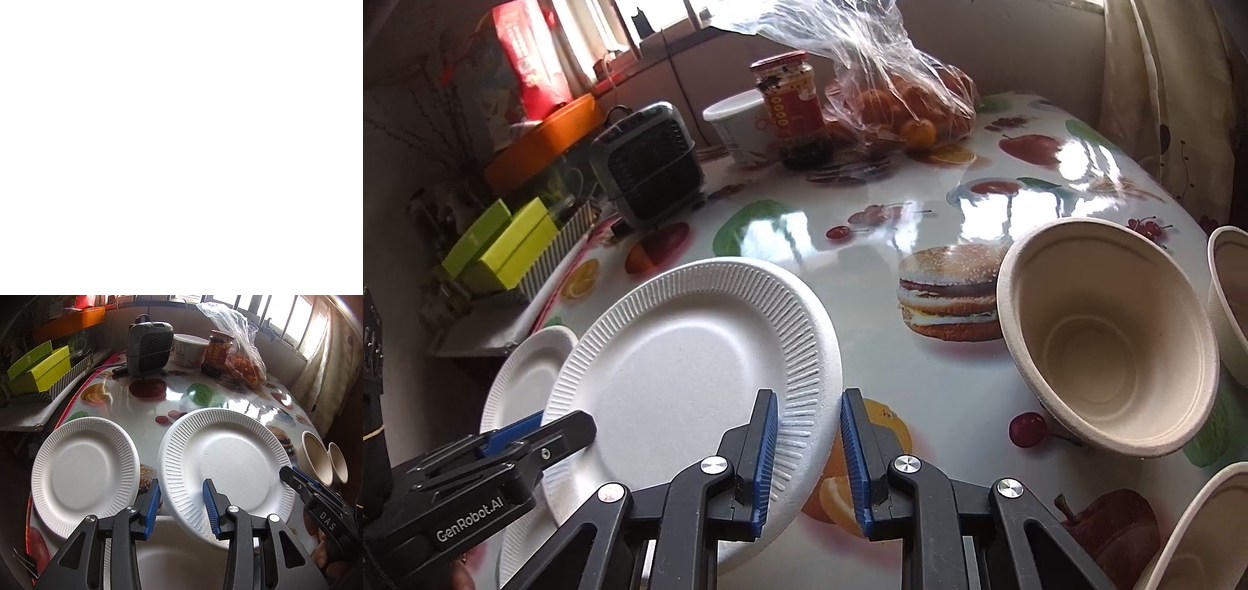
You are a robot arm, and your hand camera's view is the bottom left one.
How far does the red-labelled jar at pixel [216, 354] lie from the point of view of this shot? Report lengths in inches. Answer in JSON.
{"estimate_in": 11.7}
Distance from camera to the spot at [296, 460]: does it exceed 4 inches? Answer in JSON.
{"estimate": true}
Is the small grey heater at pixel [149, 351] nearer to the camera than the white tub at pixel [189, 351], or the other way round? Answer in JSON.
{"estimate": "small grey heater"}
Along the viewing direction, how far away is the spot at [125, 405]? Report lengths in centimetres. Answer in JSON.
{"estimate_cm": 23.1}
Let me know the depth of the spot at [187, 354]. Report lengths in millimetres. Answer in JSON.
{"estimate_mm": 333}
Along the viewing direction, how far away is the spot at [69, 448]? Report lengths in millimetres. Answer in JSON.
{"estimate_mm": 157}
